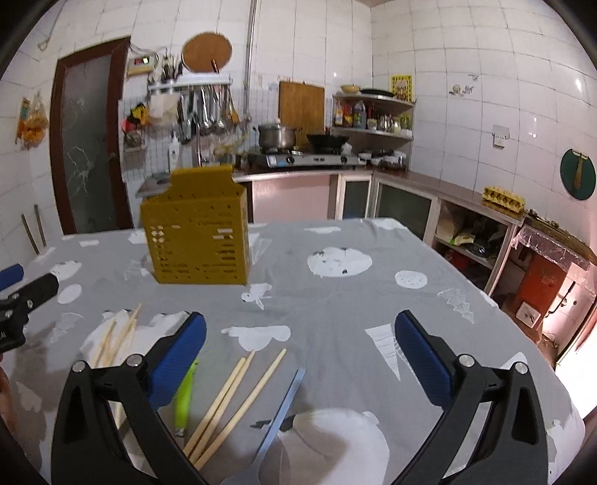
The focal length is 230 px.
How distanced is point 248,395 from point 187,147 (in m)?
1.621

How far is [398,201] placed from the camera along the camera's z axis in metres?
1.470

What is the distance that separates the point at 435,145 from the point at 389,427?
2.064 meters

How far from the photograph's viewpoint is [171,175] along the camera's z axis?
1.055 ft

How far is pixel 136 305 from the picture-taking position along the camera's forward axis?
264 millimetres

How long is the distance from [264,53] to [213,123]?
2.429 ft

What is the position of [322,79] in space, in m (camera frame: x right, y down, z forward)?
(0.202, -1.471, 1.650)

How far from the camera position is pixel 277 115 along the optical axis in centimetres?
162.0

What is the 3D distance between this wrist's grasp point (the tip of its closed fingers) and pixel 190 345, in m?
0.066

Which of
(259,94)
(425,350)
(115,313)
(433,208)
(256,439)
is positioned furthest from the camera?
(259,94)

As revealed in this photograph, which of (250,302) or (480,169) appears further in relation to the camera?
(480,169)

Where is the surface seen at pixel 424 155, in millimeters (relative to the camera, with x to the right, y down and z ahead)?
(1108, -794, 1703)

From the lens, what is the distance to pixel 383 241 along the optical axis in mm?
471

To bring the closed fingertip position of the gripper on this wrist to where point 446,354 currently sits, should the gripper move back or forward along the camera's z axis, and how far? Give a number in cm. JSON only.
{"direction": "back", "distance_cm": 6.4}

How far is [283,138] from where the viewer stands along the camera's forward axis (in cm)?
132.3

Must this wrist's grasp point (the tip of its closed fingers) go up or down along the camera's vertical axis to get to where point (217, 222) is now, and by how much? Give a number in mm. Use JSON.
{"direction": "up", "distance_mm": 66}

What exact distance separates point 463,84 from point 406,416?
83.52 inches

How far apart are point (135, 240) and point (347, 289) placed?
470 mm

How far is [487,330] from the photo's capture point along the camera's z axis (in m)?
0.225

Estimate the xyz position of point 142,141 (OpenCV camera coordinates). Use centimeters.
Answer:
(-98.1, -64.7, 108.0)

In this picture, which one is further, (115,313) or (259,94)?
(259,94)

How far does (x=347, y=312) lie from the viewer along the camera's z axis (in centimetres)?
28.3

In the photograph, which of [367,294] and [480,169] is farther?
[480,169]

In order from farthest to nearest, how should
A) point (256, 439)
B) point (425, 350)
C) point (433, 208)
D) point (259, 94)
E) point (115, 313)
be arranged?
point (259, 94)
point (433, 208)
point (115, 313)
point (256, 439)
point (425, 350)

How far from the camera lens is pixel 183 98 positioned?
3.825ft

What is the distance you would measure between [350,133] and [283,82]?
31.03 inches

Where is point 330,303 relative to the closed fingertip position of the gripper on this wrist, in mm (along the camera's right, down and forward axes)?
(40, 42, 170)
